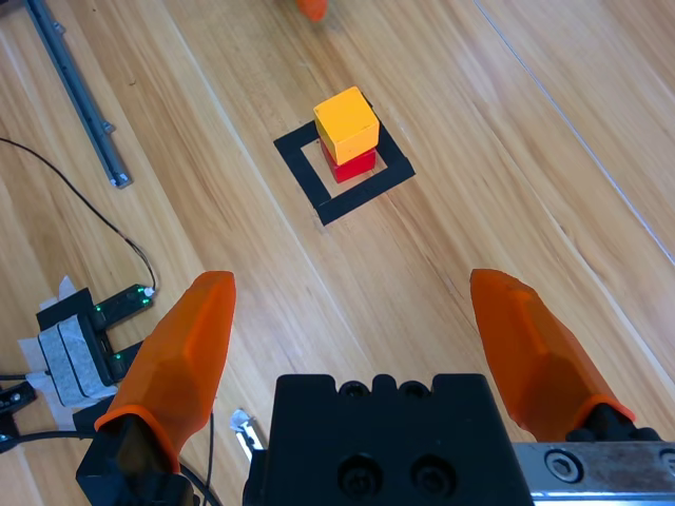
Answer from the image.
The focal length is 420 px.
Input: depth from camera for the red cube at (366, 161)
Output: The camera is 0.381m from the red cube at (366, 161).
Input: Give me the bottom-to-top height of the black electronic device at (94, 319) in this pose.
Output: I'd say 0.019m.
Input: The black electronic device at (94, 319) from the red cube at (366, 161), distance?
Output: Just about 0.291m.
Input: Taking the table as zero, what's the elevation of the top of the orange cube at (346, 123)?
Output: Its top is 0.079m up.
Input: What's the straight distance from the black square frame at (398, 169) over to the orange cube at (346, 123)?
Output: About 0.092m, straight-line.
